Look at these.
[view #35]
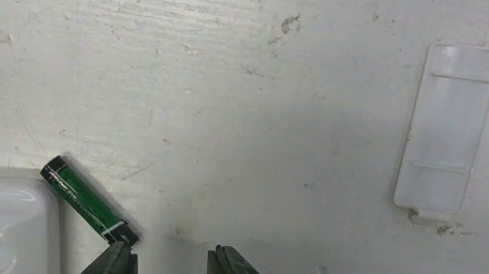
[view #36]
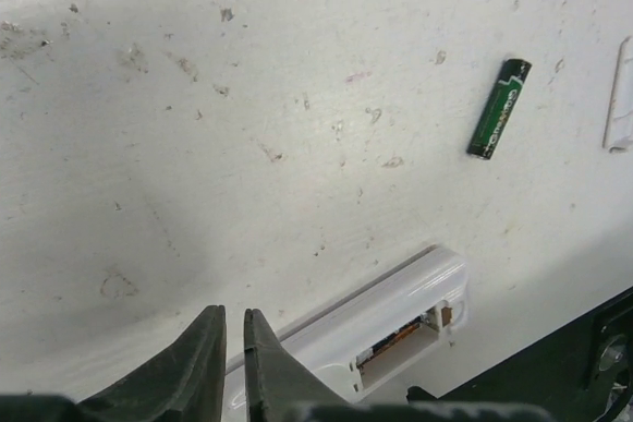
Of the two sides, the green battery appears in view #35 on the left.
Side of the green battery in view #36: right.
